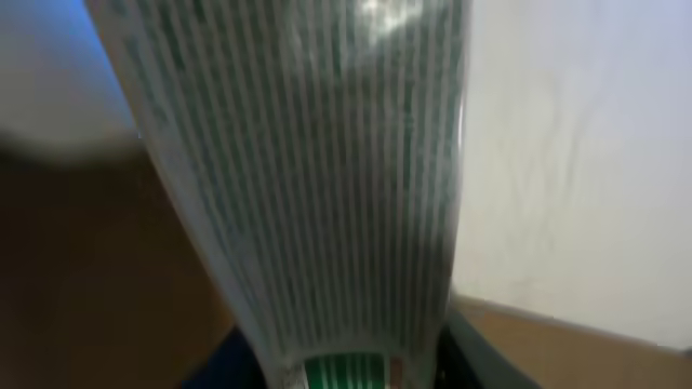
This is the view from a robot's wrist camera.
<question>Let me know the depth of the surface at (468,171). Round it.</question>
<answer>12 inches.</answer>
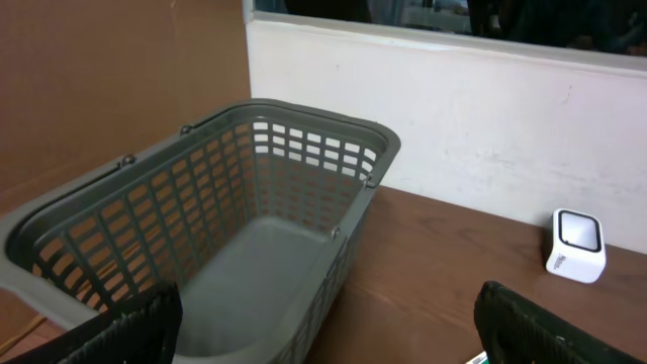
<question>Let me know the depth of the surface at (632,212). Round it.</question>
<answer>26 inches.</answer>
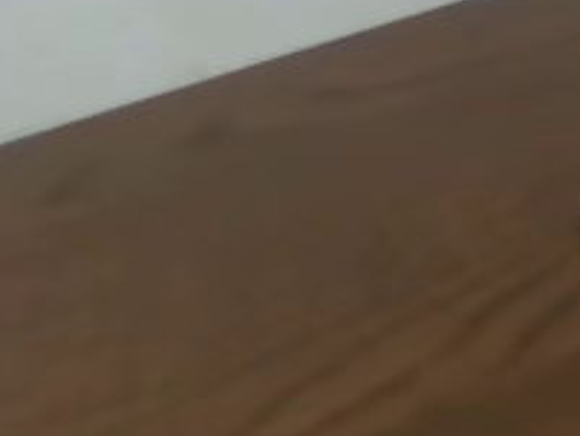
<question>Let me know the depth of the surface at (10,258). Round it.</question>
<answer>19 inches.</answer>
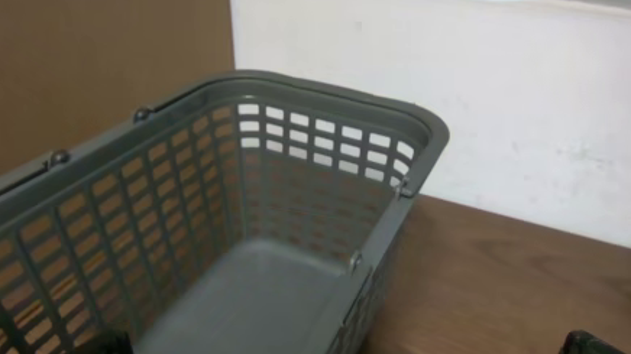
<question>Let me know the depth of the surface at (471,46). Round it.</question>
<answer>28 inches.</answer>
